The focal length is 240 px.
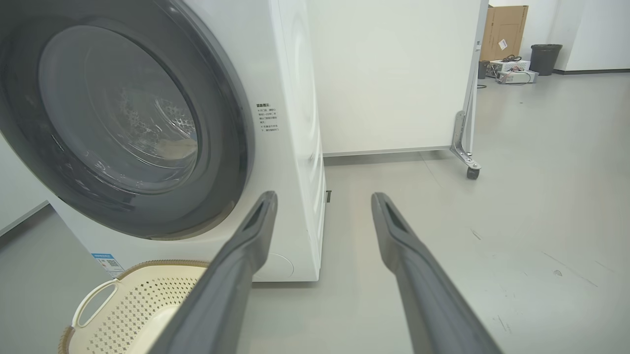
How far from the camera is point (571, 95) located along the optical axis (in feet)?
5.230

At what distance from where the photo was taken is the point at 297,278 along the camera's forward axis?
1.779ft

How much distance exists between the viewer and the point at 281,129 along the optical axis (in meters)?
0.360

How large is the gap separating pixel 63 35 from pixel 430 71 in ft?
3.050

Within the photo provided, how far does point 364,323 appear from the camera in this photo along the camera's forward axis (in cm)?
48.3

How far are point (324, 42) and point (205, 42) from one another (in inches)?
24.23

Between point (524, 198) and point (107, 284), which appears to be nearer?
point (107, 284)

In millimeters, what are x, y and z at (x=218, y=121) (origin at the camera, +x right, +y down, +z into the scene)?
(-129, -74, 332)

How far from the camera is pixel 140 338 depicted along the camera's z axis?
490 millimetres

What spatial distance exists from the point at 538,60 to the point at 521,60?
0.540ft

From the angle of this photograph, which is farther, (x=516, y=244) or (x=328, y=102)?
(x=328, y=102)

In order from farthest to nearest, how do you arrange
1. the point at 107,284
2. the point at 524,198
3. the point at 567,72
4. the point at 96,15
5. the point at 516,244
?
the point at 567,72
the point at 524,198
the point at 516,244
the point at 107,284
the point at 96,15

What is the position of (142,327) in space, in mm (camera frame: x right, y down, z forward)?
(-365, 325, 506)

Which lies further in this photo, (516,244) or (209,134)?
(516,244)

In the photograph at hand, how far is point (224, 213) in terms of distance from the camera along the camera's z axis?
1.333 feet

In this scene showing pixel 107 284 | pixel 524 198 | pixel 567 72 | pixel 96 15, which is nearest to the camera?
pixel 96 15

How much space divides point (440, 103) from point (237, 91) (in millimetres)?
828

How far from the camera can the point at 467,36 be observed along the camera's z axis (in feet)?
2.547

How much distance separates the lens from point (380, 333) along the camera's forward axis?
0.462 metres

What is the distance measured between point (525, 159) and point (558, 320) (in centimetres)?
72.5

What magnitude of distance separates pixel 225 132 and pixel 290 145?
0.310ft

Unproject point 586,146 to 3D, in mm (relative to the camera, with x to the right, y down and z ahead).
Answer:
(1154, -122, 970)

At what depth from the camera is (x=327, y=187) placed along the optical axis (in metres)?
0.924
